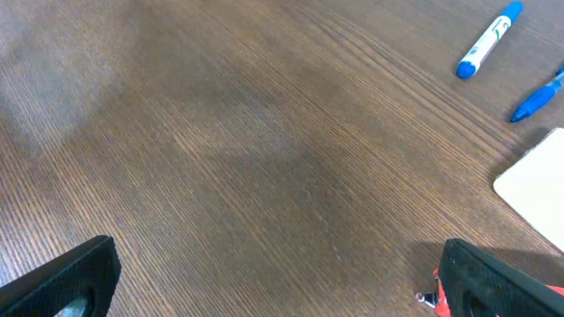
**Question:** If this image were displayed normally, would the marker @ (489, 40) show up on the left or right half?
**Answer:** Right

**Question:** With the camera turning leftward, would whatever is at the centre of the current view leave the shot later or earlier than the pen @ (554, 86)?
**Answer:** Later

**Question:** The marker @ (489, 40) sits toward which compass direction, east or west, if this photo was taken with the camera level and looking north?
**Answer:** East

